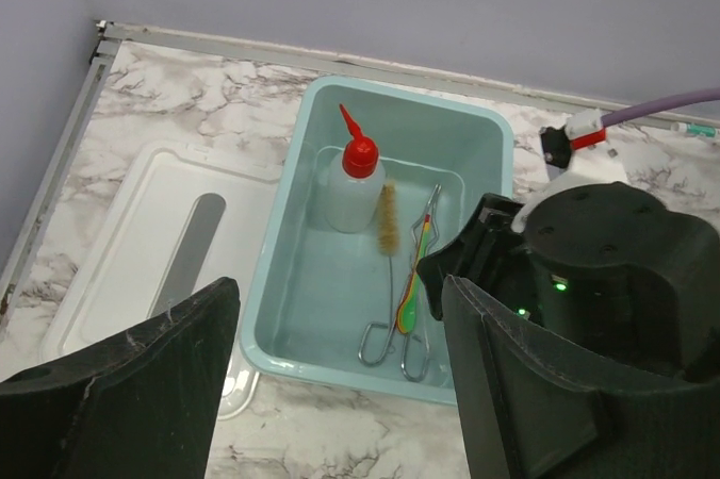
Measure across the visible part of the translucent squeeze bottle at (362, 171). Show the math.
Physical span: about 5.6 cm
Endpoints: (330, 166), (384, 175)
Span in pixels = sqrt((384 - 330)^2 + (175 - 166)^2) = 55 px
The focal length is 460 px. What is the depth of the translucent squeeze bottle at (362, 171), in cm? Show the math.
Depth = focal length * physical span / span in pixels = 460 * 5.6 / 55 = 46.8 cm
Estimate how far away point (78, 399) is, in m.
0.063
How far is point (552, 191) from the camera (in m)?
0.271
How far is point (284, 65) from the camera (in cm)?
64.5
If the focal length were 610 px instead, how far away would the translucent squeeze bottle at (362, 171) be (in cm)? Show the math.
Depth = focal length * physical span / span in pixels = 610 * 5.6 / 55 = 62.1 cm
